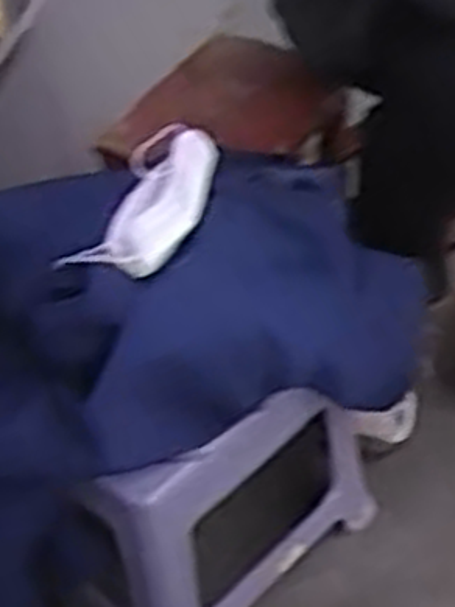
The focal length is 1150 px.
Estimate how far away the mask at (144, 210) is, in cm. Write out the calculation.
Endpoints: (54, 267), (215, 143)
Physical span ≈ 17.9 cm
Span in the image = sqrt((215 - 54)^2 + (267 - 143)^2) = 203 px
Distance from the camera = focal length * physical span / span in the image = 1150 * 17.9 / 203 = 101.4 cm
